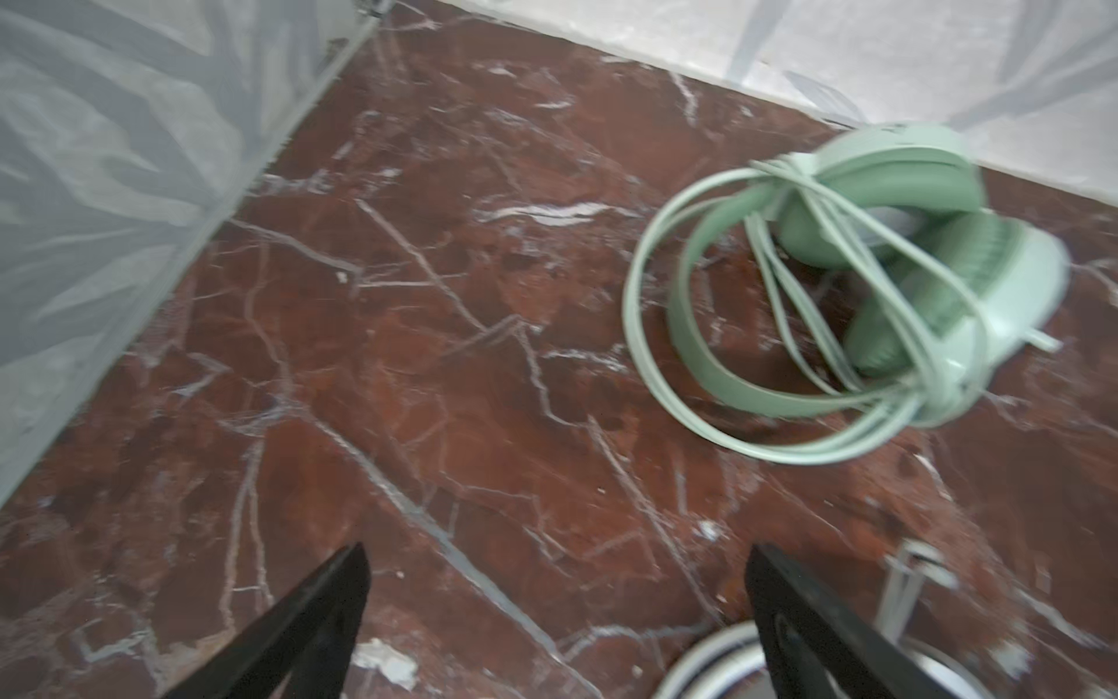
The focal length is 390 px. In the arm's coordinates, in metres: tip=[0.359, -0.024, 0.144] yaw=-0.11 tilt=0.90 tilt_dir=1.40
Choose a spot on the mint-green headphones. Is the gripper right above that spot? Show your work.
Mint-green headphones: at (958, 306)
Spot straight below the gripper: (533, 557)
Offset right in the picture ≈ 0.202 m
Offset up in the picture ≈ 0.103 m
Picture right, in the arm's axes = (cos(yaw), sin(yaw)) = (cos(-0.11), sin(-0.11)) = (0.994, -0.110)
Picture up, in the arm's axes = (-sin(yaw), cos(yaw)) = (0.110, 0.994)
Move = offset right · picture right + offset up · picture up = 0.202 · (0.994, -0.110) + 0.103 · (0.110, 0.994) = (0.212, 0.080) m
Goal = tip + move = (0.359, -0.024) + (0.212, 0.080) = (0.571, 0.056) m
Distance to move = √(0.212² + 0.080²) = 0.227 m
Lined up (within 0.02 m)? 0.227 ≥ 0.02, so no
